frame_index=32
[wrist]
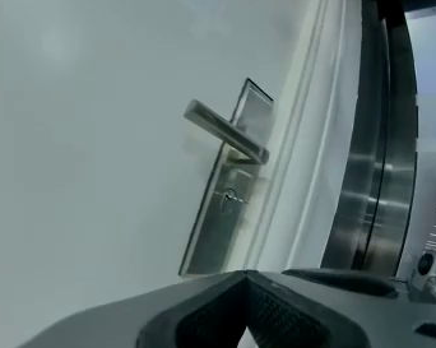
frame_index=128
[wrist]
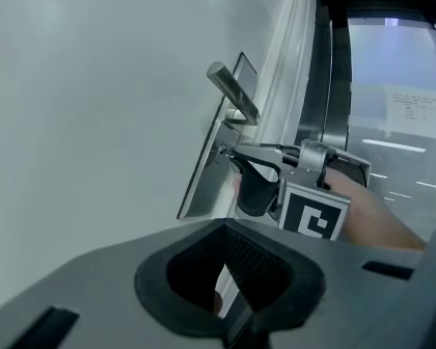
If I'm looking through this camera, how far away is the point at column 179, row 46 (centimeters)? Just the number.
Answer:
16.5
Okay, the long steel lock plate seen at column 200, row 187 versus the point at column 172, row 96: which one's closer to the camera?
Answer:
point at column 172, row 96
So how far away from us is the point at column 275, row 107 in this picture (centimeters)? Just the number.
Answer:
32.7
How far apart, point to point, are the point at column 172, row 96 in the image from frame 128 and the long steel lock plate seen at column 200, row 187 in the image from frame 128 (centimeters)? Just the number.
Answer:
15.0
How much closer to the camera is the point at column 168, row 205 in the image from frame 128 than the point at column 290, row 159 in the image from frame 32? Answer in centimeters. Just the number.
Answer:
8.9
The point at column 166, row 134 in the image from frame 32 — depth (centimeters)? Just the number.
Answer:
24.8
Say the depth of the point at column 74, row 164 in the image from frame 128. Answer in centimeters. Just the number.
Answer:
12.9
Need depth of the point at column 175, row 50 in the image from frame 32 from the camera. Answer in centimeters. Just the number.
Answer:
24.4
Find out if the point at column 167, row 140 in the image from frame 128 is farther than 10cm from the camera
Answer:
Yes.
